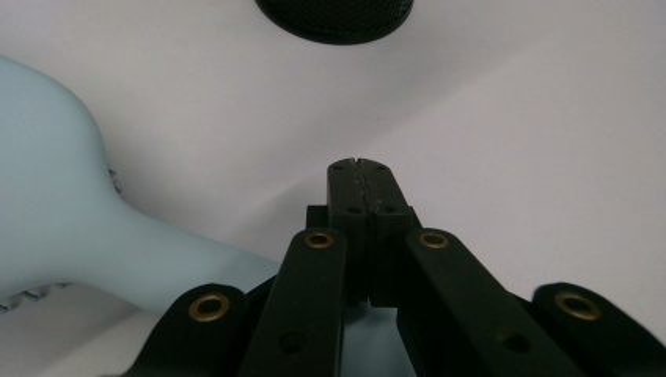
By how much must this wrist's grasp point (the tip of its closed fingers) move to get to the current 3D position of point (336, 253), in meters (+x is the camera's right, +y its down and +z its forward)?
(-0.009, 0.011, -0.045)

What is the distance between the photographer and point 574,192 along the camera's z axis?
14.0 cm

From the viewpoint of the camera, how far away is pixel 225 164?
128 mm

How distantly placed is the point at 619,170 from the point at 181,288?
0.583 ft

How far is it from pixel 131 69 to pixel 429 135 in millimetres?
128

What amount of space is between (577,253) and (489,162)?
0.155ft

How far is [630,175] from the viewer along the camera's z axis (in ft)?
0.484

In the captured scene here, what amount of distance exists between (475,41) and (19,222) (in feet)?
0.623

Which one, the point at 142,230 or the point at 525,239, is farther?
the point at 525,239

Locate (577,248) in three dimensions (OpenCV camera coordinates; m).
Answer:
(0.094, 0.023, 0.130)

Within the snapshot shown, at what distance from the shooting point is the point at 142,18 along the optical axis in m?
0.153

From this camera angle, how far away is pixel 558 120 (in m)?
0.156

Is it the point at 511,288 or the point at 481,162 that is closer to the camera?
the point at 511,288

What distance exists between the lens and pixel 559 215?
5.32 inches

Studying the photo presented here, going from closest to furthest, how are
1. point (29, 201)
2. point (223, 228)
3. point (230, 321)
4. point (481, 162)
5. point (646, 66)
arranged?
point (230, 321)
point (29, 201)
point (223, 228)
point (481, 162)
point (646, 66)

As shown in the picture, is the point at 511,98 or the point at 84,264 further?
the point at 511,98

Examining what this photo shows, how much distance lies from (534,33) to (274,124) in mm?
148

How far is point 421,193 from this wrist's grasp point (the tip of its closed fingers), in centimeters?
3.2

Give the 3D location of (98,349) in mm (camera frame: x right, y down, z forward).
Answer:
(-69, 47, 99)

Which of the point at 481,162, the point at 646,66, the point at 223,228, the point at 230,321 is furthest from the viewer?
the point at 646,66

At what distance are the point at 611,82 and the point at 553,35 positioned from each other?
3.8 cm

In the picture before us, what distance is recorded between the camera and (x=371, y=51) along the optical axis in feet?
0.525

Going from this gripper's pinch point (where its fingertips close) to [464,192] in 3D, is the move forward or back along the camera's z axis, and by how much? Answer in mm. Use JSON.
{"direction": "forward", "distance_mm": 23}

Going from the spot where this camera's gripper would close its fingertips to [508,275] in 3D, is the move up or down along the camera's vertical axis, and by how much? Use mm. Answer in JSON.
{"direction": "down", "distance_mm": 29}

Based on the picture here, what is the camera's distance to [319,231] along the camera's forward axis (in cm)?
7.4

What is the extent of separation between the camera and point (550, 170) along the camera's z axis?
14.4 cm

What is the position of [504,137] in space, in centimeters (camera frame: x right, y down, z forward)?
(7.5, -2.2, 14.8)
